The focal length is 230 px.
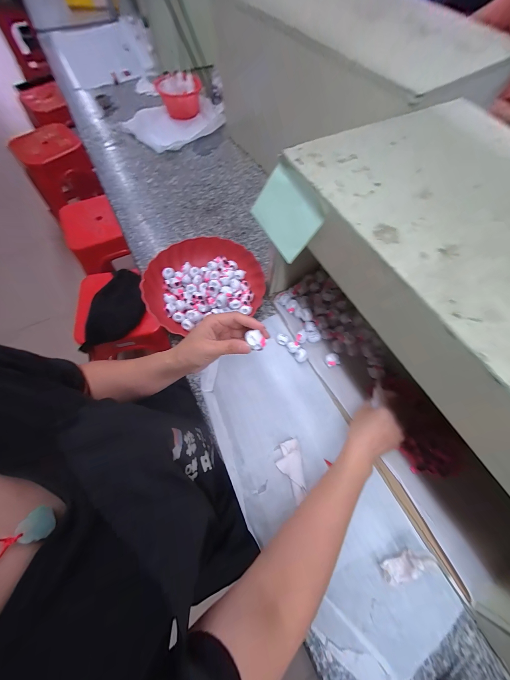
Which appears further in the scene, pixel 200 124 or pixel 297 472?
pixel 200 124

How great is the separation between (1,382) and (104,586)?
18.3cm

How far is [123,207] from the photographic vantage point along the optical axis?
648mm

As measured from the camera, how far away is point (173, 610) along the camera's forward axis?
194mm

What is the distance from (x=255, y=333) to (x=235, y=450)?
0.224 metres

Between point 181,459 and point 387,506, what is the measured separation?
1.070ft

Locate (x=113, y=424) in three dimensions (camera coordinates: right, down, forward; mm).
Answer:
(-147, 88, 244)

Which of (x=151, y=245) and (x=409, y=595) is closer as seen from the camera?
(x=409, y=595)

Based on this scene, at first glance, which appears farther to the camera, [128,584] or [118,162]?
[118,162]

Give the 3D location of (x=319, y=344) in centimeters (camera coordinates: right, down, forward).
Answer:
(12.7, 0.8, 46.3)

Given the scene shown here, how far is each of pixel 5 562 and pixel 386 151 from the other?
0.487 meters

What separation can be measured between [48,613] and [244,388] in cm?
31.7

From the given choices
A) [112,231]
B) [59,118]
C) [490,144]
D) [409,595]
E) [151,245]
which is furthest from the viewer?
[59,118]

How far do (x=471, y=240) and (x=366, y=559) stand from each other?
1.399ft

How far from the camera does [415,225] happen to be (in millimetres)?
224

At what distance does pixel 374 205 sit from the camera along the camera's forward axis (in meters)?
0.234

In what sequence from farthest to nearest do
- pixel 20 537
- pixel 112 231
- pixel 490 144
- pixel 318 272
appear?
pixel 112 231 > pixel 318 272 > pixel 490 144 > pixel 20 537

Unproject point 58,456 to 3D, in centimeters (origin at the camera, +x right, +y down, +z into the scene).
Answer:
(-16.2, 9.6, 19.3)

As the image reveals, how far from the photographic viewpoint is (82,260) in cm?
103.1

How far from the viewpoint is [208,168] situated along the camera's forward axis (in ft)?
2.447

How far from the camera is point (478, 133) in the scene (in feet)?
0.997

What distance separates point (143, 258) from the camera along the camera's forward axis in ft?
1.859

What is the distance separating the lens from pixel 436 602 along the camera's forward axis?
0.321 metres
